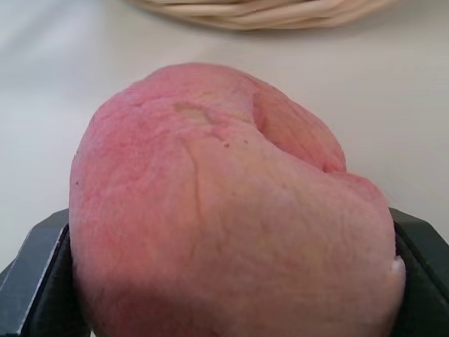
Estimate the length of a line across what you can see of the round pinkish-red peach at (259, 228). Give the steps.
Actual span ~ 5.4 cm
Endpoints: (73, 249), (389, 215)
Span in the image = sqrt((389 - 73)**2 + (249 - 215)**2) = 318 px
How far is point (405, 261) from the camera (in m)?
0.07
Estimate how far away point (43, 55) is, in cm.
18.3
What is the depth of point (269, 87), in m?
0.09
